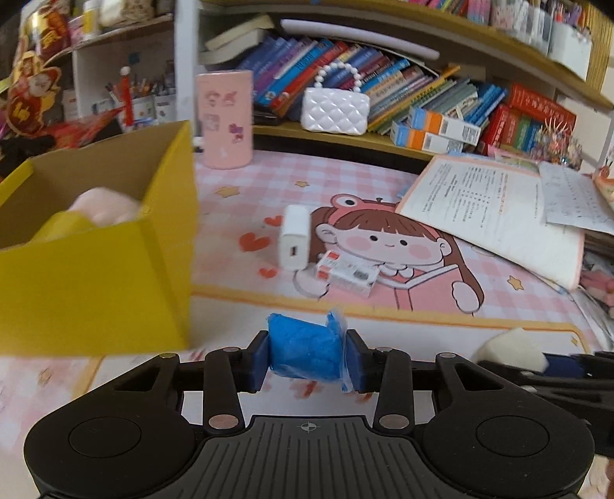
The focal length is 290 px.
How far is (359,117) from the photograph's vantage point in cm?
52.5

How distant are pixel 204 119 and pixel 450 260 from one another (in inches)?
16.69

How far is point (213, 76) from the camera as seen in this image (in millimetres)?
379

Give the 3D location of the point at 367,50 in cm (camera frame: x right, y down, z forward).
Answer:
(12.2, -41.2, 48.9)

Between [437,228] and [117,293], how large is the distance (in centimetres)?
37.9

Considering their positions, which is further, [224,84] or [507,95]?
[507,95]

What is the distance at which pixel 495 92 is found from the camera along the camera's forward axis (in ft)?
1.582

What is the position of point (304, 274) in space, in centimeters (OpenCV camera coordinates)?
(-0.3, 2.5, 28.9)

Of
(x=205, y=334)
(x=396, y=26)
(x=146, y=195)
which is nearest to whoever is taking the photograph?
(x=205, y=334)

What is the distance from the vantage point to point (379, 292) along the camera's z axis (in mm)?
277

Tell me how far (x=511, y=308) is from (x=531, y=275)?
0.103 metres

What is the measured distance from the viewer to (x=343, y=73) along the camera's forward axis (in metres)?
0.508

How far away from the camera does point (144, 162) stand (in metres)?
0.301

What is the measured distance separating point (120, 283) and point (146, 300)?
0.022m

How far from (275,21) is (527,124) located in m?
0.652

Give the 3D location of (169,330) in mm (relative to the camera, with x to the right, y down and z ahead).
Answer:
(-98, 57, 186)

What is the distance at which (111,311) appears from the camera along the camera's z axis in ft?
0.522

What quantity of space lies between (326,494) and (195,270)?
0.270m

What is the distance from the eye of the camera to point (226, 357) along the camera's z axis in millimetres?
92

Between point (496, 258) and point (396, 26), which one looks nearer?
point (496, 258)

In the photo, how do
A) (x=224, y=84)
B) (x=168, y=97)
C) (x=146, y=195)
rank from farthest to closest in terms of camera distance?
(x=168, y=97) → (x=224, y=84) → (x=146, y=195)

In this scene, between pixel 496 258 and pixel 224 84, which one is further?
pixel 224 84

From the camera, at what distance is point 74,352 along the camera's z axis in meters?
0.174
